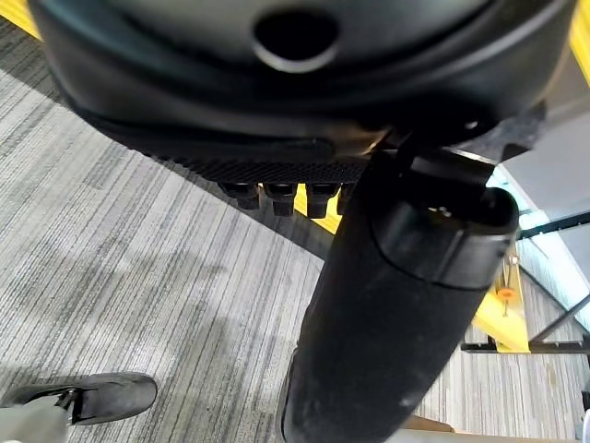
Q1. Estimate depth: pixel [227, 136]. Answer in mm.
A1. The distance from the camera to pixel [227, 136] is 62 mm.

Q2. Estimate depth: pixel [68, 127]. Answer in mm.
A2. The distance from the camera to pixel [68, 127] is 536 mm.

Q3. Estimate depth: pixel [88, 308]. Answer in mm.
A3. The distance from the camera to pixel [88, 308] is 481 mm.

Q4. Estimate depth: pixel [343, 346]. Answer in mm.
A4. The distance from the camera to pixel [343, 346] is 78 mm.

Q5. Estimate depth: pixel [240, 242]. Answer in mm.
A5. The distance from the camera to pixel [240, 242] is 659 mm.

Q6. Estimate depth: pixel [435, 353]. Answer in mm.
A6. The distance from the camera to pixel [435, 353] is 71 mm.

